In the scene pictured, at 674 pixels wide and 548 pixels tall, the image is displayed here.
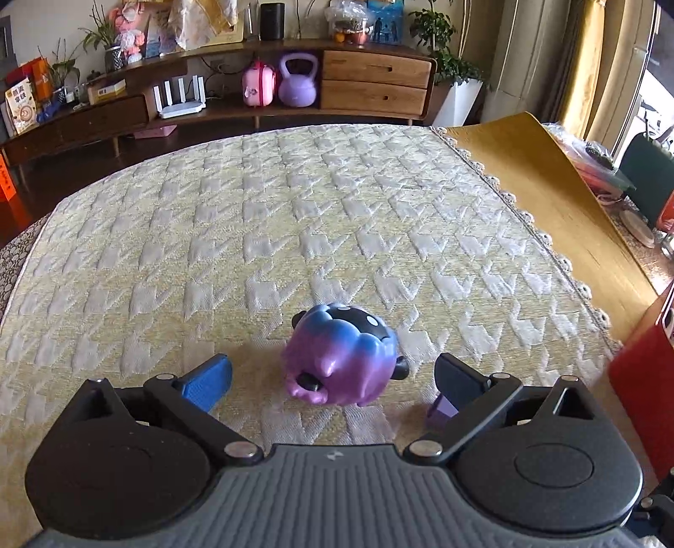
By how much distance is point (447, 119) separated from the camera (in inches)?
54.50

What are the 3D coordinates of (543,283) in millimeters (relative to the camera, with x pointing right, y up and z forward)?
(182, -2, 230)

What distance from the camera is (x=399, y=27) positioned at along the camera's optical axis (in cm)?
125.6

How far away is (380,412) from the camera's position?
0.520ft

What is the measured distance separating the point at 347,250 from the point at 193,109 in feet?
4.949

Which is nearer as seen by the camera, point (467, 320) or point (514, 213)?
point (467, 320)

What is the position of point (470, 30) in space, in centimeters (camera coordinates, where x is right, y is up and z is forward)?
(70.8, 128.8, 112.7)

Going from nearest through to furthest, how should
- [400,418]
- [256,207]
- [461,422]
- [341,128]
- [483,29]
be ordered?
[461,422]
[400,418]
[256,207]
[341,128]
[483,29]

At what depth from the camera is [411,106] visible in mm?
1328

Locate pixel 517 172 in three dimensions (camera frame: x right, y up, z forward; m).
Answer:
(0.257, 0.152, 0.369)

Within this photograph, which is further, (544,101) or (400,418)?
(544,101)

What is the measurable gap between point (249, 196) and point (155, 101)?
58.27 inches

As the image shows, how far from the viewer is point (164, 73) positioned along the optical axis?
114.4cm

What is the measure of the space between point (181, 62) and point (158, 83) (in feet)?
0.520

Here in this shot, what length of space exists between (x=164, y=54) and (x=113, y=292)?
165.9 centimetres

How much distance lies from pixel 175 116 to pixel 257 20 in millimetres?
646

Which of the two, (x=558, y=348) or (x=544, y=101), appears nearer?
(x=558, y=348)

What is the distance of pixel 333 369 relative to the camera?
0.422 feet

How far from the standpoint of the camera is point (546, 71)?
1.034 m

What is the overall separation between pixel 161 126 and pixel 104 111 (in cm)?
35.4

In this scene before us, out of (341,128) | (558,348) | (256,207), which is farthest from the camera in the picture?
(341,128)

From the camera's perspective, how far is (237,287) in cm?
20.8

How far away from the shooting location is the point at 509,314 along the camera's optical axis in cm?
20.7
